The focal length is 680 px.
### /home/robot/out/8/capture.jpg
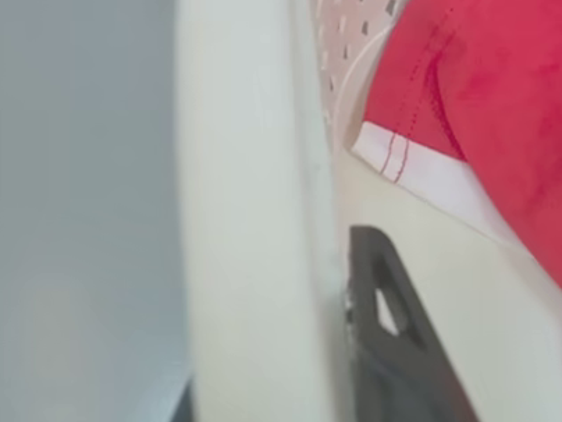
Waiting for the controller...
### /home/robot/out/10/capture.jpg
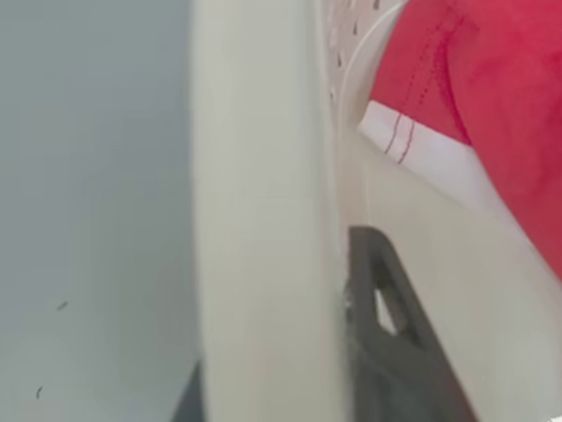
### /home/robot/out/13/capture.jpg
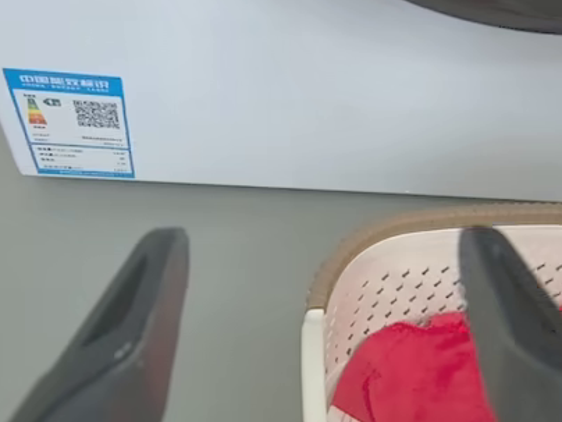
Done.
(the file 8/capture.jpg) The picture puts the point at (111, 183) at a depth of 16.3 in.
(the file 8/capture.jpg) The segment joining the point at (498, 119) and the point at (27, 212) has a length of 11.8 in.
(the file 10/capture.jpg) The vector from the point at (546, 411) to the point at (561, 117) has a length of 3.6 in.
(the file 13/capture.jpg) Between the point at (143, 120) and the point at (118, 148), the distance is 1.5 in.
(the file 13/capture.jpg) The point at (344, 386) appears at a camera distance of 18.1 in.
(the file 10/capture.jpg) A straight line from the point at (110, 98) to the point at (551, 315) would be 6.6 in long.
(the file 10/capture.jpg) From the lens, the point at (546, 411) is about 8.3 in away.
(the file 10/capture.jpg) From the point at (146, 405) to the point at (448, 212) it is 4.7 in.
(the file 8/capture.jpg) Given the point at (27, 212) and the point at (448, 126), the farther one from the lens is the point at (27, 212).
